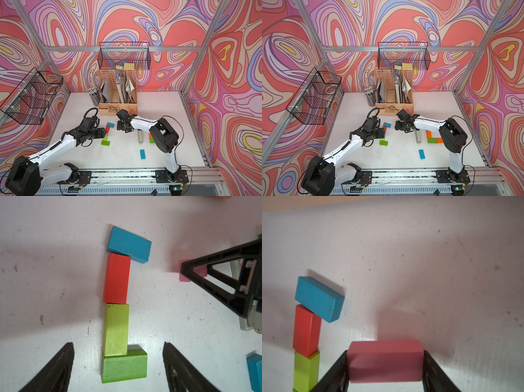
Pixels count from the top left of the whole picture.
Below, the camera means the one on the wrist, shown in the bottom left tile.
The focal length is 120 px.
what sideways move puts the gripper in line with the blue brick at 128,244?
Approximately 1.5 centimeters to the right.
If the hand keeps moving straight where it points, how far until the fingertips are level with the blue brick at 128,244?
10.4 centimeters or so.
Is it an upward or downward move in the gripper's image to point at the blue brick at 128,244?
Camera frame says up.
